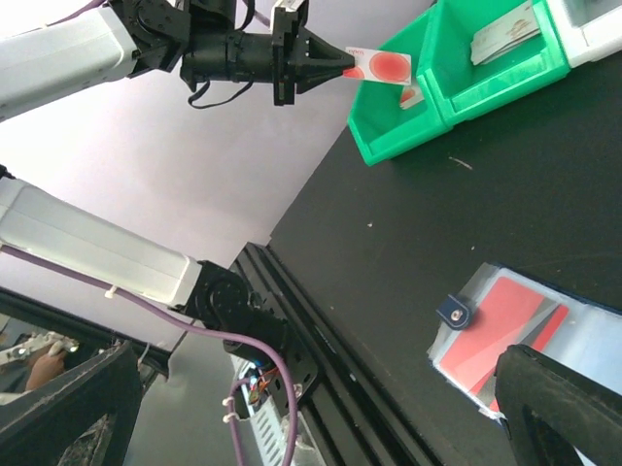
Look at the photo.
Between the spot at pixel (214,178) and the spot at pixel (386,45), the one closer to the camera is the spot at pixel (386,45).
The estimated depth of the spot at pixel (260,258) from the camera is sixty-seven centimetres.
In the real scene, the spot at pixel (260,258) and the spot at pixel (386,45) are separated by thirty-nine centimetres, point to point.
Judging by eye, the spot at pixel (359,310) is forty-two centimetres from the camera.
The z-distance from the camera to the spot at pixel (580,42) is thirty-one centimetres.
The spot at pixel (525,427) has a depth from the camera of eight centimetres.
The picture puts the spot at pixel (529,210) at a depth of thirty-two centimetres.
